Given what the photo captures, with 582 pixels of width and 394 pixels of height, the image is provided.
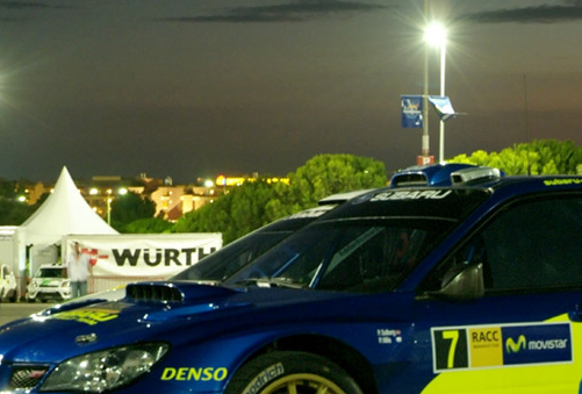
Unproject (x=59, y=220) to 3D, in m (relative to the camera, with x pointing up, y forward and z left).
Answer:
(-0.80, 46.66, 7.80)

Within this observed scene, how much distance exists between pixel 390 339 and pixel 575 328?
3.22ft

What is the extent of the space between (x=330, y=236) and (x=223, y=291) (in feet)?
3.04

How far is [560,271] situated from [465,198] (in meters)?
0.61

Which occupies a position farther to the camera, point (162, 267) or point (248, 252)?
point (162, 267)

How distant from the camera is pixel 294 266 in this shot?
6.88m

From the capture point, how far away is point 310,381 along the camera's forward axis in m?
6.00

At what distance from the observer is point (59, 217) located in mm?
46787

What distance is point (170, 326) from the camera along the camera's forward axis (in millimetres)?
5937

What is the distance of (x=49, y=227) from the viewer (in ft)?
152

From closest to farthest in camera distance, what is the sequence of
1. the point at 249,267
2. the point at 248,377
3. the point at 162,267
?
the point at 248,377 < the point at 249,267 < the point at 162,267

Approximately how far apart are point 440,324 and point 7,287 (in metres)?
38.3

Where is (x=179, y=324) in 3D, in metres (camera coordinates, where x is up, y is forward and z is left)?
(-0.56, 5.94, 0.48)

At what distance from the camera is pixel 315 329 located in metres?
6.03

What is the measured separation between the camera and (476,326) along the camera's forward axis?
630cm

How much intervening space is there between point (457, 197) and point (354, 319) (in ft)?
3.65

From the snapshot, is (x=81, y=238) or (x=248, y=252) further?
(x=81, y=238)

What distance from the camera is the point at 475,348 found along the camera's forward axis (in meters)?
6.27

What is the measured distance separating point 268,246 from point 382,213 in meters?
0.68

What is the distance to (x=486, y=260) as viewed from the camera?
6.61 m

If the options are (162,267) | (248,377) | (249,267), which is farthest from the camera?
(162,267)

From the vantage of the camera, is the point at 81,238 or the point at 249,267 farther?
the point at 81,238

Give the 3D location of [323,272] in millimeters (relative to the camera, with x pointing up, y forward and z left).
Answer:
(-375, 6735, -161)
